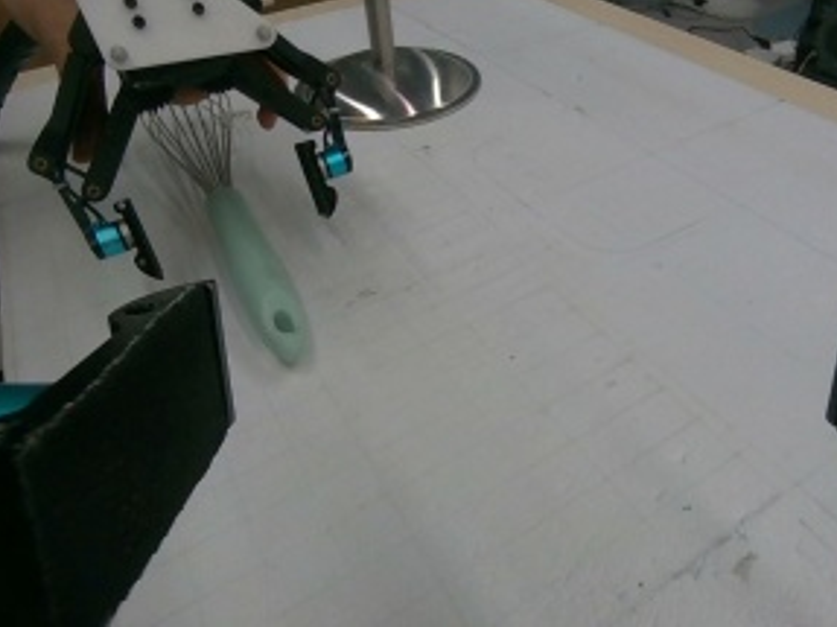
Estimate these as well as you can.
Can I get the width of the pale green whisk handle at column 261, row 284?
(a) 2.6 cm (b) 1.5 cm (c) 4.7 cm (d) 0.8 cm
a
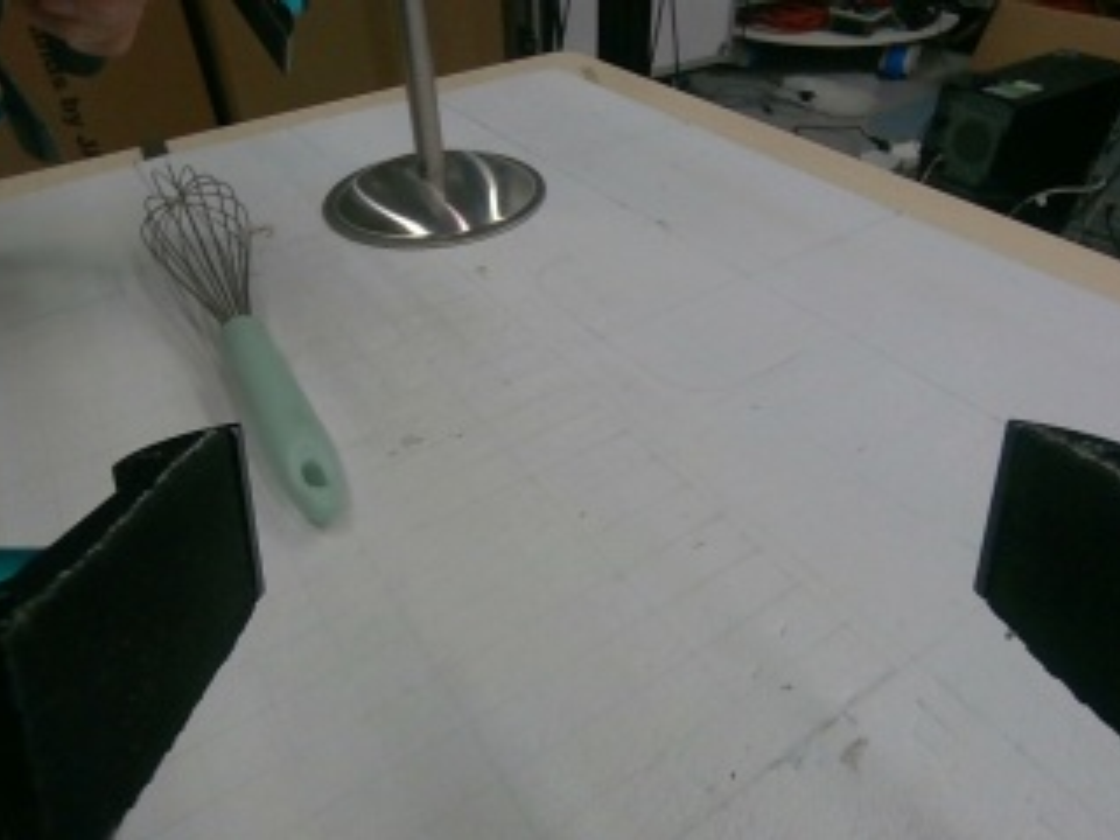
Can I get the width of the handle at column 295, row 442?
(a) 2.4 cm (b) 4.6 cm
a
